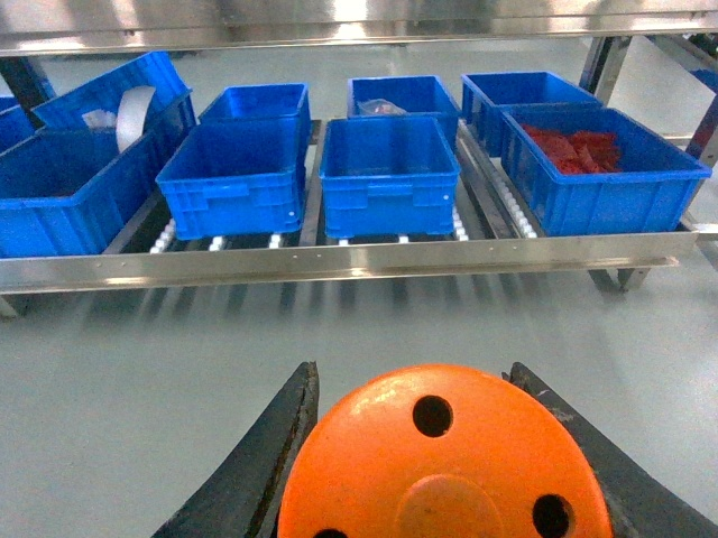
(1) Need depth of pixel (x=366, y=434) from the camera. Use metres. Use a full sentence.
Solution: In this image, the depth of pixel (x=366, y=434) is roughly 0.06 metres.
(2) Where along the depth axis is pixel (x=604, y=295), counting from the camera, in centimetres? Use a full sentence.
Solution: Pixel (x=604, y=295) has a depth from the camera of 143 centimetres.
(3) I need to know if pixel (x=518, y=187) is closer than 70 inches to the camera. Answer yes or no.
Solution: yes
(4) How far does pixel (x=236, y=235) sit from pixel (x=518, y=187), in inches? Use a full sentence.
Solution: The 3D distance between pixel (x=518, y=187) and pixel (x=236, y=235) comes to 32 inches.
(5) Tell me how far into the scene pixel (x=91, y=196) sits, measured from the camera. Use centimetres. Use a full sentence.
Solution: The distance between the lens and pixel (x=91, y=196) is 104 centimetres.
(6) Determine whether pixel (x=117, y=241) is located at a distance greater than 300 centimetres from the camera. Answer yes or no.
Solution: no
